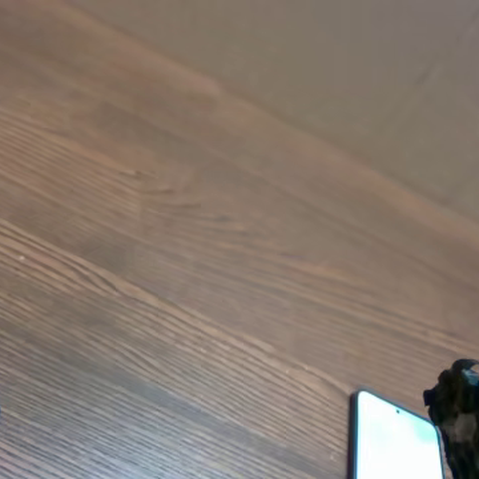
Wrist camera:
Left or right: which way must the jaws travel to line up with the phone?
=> right
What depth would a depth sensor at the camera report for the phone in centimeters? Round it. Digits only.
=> 33
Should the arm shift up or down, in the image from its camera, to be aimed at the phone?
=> down
